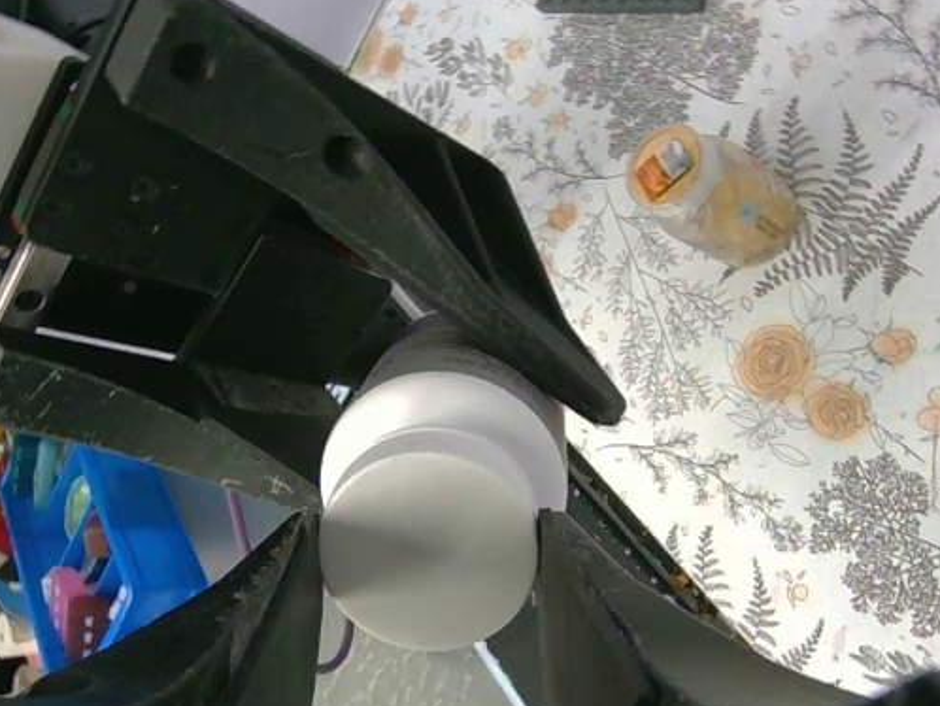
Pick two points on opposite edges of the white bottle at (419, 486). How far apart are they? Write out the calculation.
True size ≈ 4.7 cm
Edge pixels: (335, 429), (535, 565)
Size in pixels = √((535 - 335)² + (565 - 429)²) = 242 px
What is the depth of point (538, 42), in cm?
55.7
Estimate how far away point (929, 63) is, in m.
0.38
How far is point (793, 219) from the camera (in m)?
0.41
